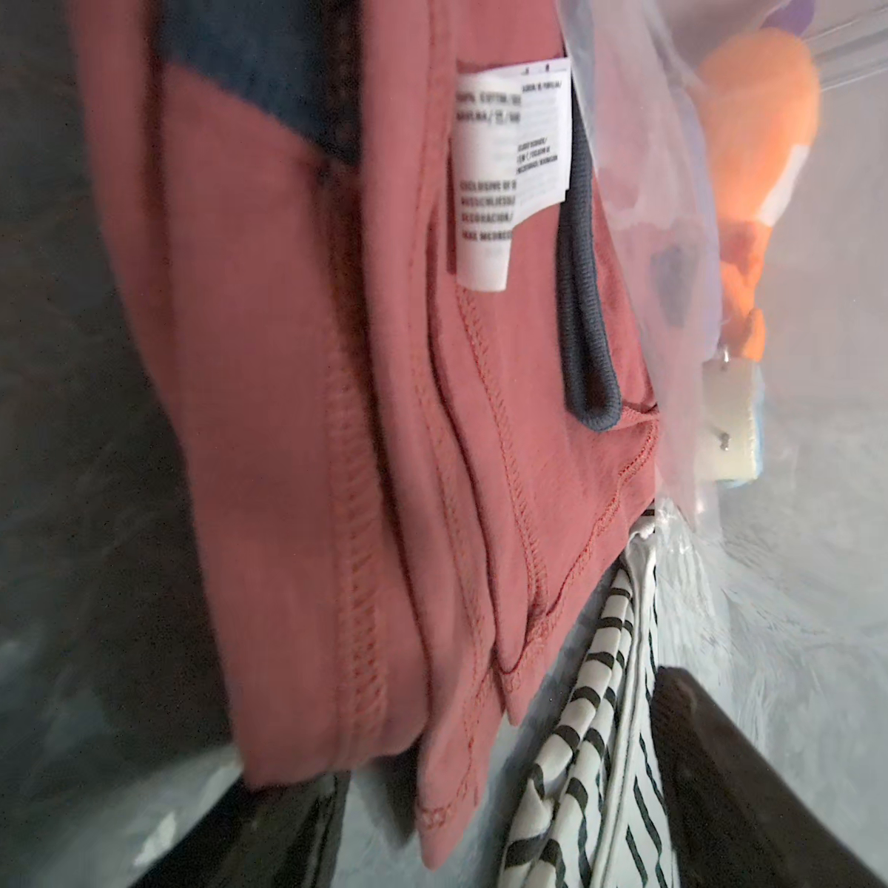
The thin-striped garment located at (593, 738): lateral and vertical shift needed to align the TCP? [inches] It needs 1.2 inches right and 3.0 inches down.
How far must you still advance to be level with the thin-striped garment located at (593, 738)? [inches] I'd say 1.8 inches.
